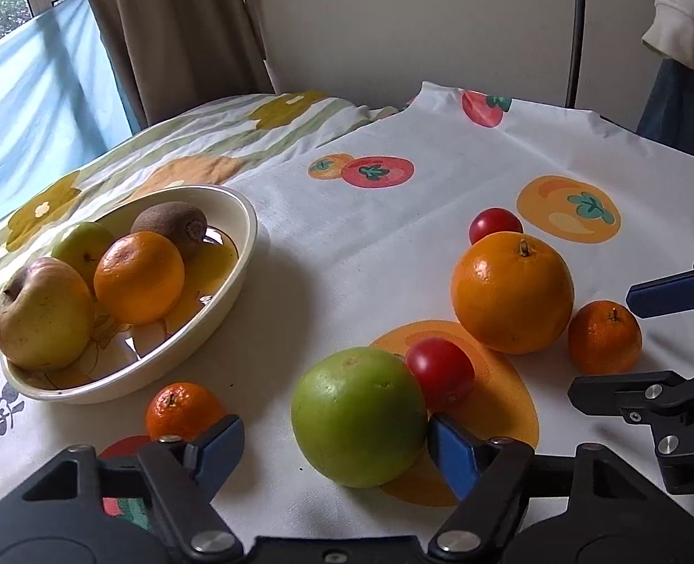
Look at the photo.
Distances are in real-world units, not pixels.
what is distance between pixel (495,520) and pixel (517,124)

37.8 cm

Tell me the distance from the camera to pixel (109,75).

120.8 cm

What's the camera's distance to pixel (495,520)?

6.2 cm

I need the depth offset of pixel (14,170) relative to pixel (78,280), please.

88.3 cm

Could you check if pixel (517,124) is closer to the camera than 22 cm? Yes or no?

no

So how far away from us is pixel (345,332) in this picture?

22.2 cm

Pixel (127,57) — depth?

115.2 cm

